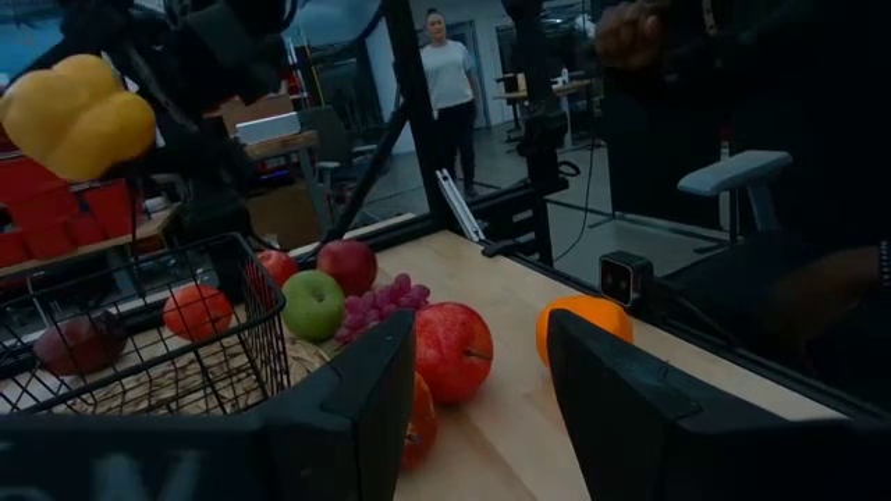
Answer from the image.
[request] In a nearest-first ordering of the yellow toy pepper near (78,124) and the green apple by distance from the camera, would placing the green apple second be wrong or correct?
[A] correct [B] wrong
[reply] [A]
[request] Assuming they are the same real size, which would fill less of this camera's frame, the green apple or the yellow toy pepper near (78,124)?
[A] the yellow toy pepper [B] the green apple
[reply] [B]
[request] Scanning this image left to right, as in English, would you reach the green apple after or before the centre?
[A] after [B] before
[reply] [B]
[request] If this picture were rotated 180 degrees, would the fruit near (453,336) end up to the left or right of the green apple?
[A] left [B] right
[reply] [A]
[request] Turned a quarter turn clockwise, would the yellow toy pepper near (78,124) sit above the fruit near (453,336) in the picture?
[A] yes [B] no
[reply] [A]
